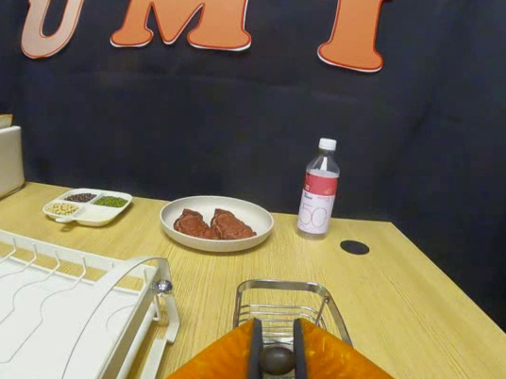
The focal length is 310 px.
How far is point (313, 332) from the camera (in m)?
0.13
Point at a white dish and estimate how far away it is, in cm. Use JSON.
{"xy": [201, 204], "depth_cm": 60.5}
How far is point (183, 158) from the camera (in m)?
0.69
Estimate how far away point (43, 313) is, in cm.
22.5
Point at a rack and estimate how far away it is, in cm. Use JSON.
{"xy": [285, 304], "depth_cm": 33.7}
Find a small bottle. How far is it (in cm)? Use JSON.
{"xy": [323, 171], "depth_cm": 52.1}
